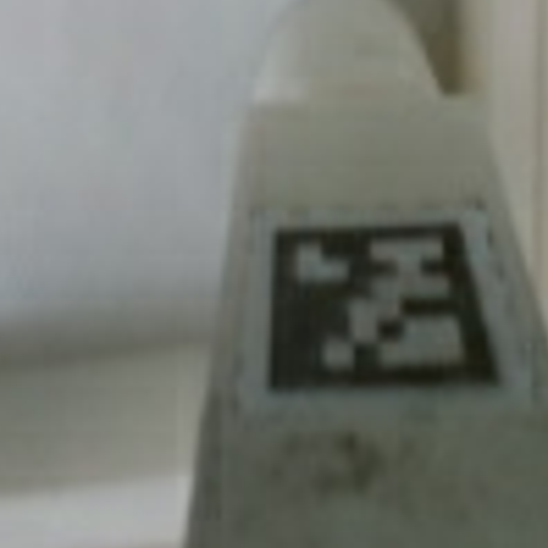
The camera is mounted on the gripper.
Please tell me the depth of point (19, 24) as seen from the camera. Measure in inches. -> 5.7 in
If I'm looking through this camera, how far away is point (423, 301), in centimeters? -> 8.1 cm
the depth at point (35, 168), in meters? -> 0.149 m
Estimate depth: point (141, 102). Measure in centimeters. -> 14.6 cm
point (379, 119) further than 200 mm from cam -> no
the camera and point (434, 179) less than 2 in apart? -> no
